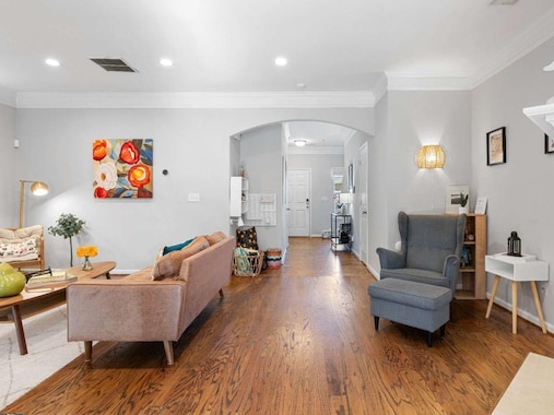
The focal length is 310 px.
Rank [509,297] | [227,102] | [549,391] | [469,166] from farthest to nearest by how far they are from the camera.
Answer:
[227,102] > [469,166] > [509,297] > [549,391]

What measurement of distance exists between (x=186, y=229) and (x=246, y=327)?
2489mm

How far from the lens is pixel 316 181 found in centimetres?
993

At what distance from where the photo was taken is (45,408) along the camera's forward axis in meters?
1.91

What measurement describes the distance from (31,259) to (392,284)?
15.9 feet

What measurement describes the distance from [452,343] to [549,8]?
3.03 meters

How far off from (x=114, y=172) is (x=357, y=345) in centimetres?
443

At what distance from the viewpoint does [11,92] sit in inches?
200

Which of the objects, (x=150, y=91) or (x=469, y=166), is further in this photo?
(x=150, y=91)

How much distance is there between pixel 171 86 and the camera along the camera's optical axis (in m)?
4.70

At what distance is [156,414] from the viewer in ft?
5.94

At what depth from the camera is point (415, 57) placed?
11.5 ft

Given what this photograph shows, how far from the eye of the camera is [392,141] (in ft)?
13.1

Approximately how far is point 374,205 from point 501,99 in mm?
2147

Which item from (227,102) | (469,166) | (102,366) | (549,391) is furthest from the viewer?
(227,102)

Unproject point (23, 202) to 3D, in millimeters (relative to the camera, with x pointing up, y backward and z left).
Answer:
(80, -5168, 3909)

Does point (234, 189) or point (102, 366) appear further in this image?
point (234, 189)

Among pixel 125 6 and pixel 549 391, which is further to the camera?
pixel 125 6

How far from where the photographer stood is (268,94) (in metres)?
4.78

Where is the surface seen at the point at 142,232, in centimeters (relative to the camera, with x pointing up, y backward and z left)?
(-38, -507, 209)

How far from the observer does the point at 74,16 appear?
298 cm

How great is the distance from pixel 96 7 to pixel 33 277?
2523 mm

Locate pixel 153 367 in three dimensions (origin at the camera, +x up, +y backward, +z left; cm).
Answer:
(-115, -232, 87)
